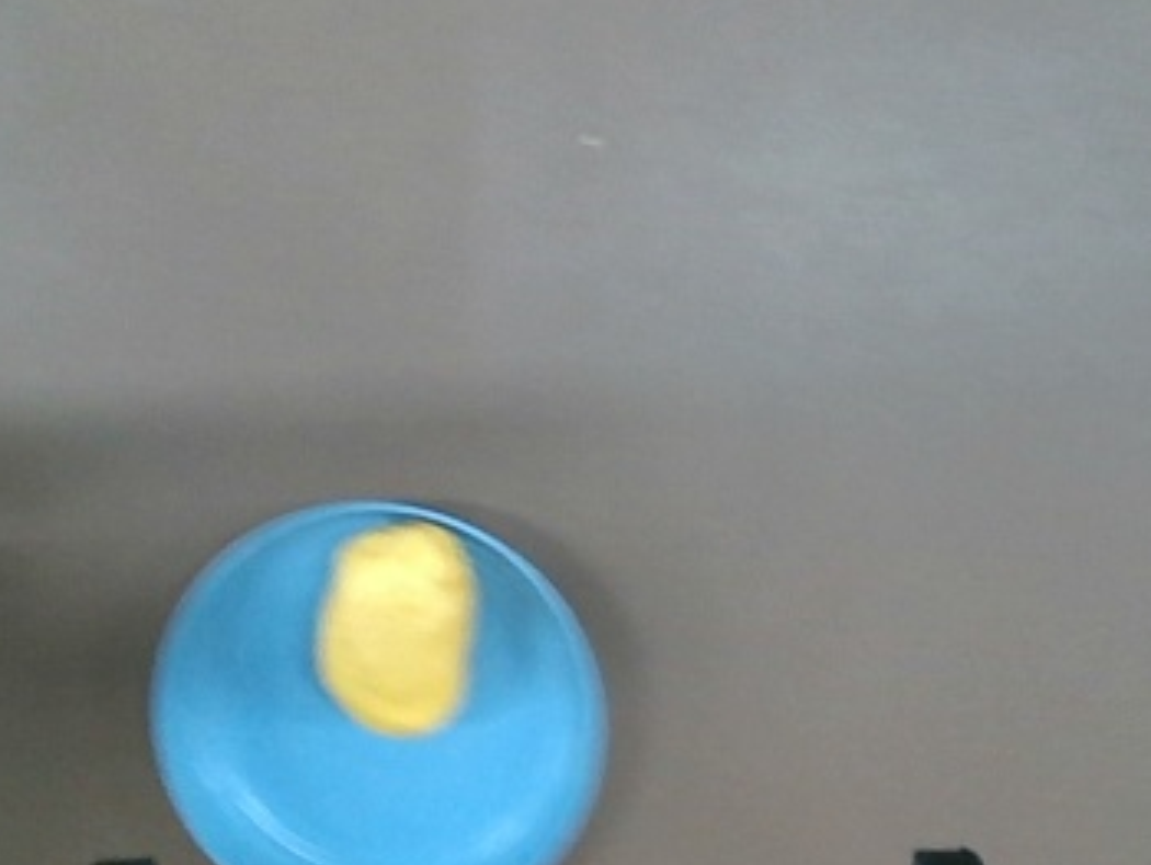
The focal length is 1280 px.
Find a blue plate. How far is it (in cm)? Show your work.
Pixel: (369, 833)
Edge pixels: (152, 718), (603, 718)
Span in the image = 603 − 152 = 451 px
True span ≈ 20.0 cm
Distance from the camera = focal length × true span / span in the image = 1280 × 20.0 / 451 = 56.8 cm
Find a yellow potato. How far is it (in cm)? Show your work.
Pixel: (399, 603)
Edge pixels: (396, 527), (396, 735)
Span in the image = 735 − 527 = 208 px
True span ≈ 8.9 cm
Distance from the camera = focal length × true span / span in the image = 1280 × 8.9 / 208 = 54.8 cm
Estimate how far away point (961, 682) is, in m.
0.574
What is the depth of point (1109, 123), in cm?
54.9
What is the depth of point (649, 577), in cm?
57.5
